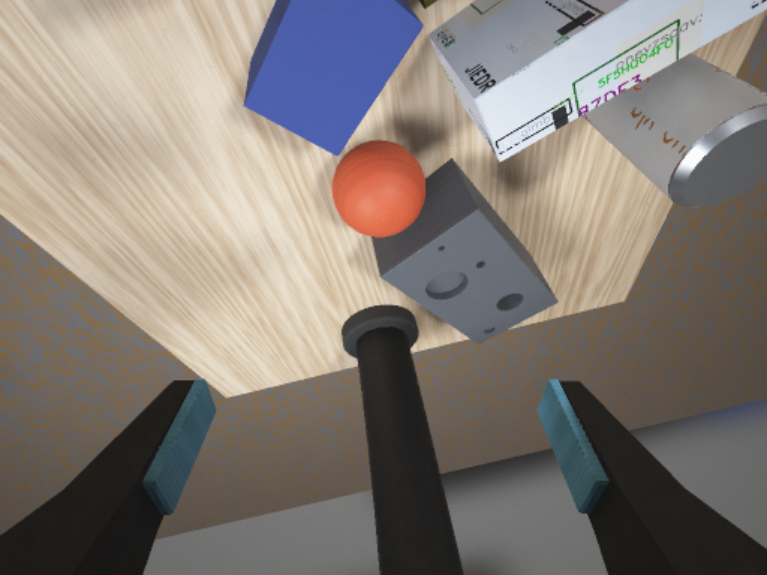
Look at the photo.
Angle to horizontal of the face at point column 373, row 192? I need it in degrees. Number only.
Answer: 36
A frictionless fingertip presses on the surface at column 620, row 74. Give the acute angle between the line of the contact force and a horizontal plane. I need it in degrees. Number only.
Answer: 90
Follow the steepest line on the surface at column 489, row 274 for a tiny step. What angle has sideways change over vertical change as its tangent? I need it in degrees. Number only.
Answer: 89
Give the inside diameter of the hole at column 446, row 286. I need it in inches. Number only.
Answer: 1.4
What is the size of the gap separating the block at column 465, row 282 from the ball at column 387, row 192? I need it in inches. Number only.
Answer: 0.3
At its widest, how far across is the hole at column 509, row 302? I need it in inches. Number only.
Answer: 1.0
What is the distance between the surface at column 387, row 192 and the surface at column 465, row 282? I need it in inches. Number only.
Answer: 4.7
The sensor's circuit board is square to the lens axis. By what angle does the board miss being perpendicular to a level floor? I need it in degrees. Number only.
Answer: 40
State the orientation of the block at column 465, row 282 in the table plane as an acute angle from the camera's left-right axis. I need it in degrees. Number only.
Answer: 50
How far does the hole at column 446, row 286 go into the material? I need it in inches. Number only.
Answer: 0.3
